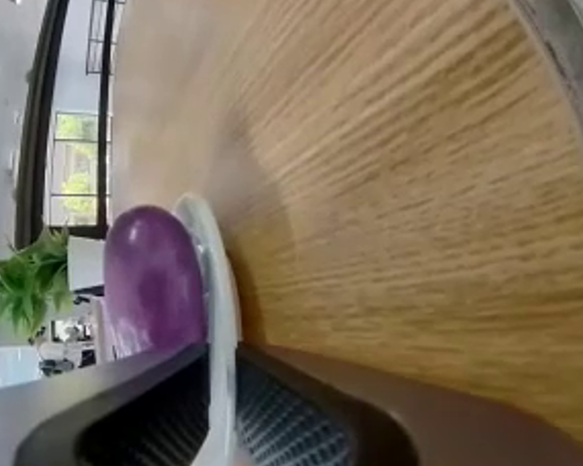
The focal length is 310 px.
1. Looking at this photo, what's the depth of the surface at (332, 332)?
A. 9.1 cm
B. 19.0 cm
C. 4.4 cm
A
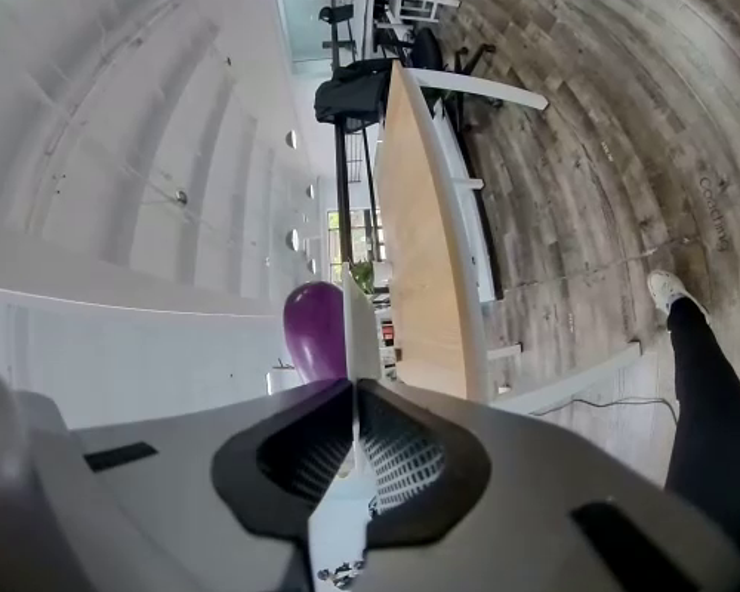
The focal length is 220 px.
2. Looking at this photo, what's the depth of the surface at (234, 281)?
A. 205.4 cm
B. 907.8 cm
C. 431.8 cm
C
